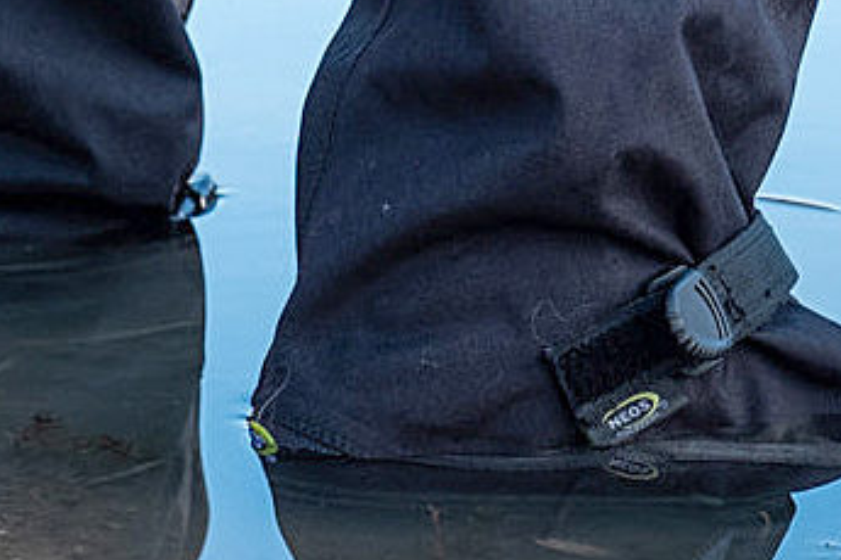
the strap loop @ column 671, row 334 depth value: 121.0 cm
